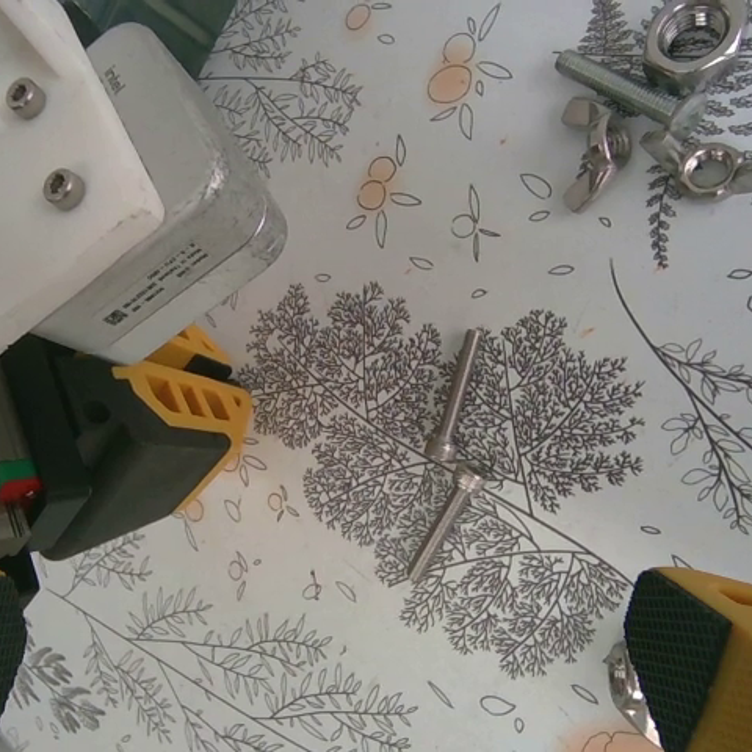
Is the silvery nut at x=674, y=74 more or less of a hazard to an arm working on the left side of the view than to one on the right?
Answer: less
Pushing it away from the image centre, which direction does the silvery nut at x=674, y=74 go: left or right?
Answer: right
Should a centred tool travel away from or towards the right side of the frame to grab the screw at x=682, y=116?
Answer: towards
